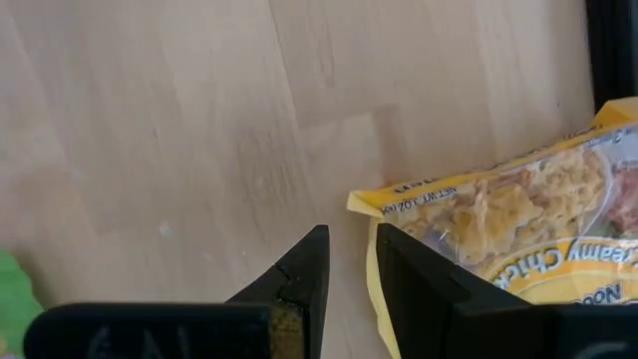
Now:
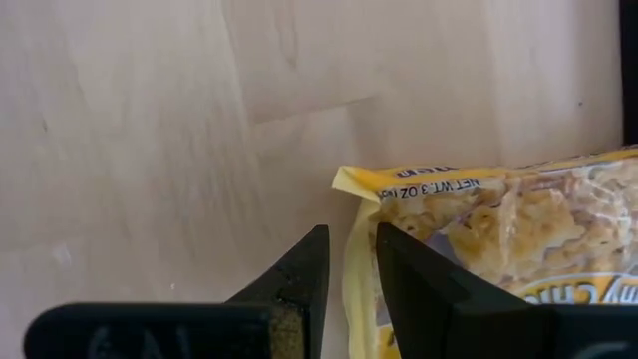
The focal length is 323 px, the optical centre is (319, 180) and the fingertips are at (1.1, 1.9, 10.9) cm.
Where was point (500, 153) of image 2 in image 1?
[494, 145]
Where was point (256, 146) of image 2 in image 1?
[305, 146]
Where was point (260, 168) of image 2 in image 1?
[309, 163]
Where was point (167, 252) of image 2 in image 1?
[240, 228]
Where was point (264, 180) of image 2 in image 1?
[312, 173]
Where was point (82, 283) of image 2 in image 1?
[175, 251]
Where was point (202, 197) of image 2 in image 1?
[266, 185]
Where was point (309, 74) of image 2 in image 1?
[343, 88]
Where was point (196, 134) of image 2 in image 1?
[261, 137]
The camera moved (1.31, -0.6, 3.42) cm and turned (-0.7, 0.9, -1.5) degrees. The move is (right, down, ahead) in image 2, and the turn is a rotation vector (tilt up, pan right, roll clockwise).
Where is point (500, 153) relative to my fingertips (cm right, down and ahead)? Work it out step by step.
Same point in image 1: (494, 145)
Lens distortion: small, but the shift is too small to rely on once the turn is undone
Depth ≈ 13.3 cm
Right of the camera = (x − centre x) × depth ÷ focal length = (500 − 319) × 13.3 ÷ 323 = 7.5 cm
Down from the camera = (y − centre y) × depth ÷ focal length = (153 − 180) × 13.3 ÷ 323 = -1.1 cm
Offset = (right, down, depth) − fingertips = (7.5, -1.1, 13.3) − (1.1, 1.9, 10.9) = (6.4, -3.0, 2.4) cm
Would the fingertips close on that exact spot? no
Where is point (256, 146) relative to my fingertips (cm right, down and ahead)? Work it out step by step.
Same point in image 1: (305, 146)
Lens distortion: small
Corrected for the turn = (305, 146) rotated by (0.7, -0.9, 1.5) degrees = (301, 142)
Disparity in x = 301 − 256 = 45 px
Pixels from centre = 301 − 319 = -18 px
Depth = (focal length × move right − pixels from centre × move ahead) ÷ disparity = (323 × 1.31 − (-18) × 3.42) ÷ 45 = (423.13 − (-61.56)) ÷ 45 = 484.69 ÷ 45 = 10.8 cm
Right of the camera = (x − centre x) × depth ÷ focal length = (256 − 319) × 10.8 ÷ 323 = -2.1 cm
Down from the camera = (y − centre y) × depth ÷ focal length = (146 − 180) × 10.8 ÷ 323 = -1.1 cm
Offset = (right, down, depth) − fingertips = (-2.1, -1.1, 10.8) − (1.1, 1.9, 10.9) = (-3.2, -3.0, -0.1) cm
Would the fingertips close on that exact spot? no
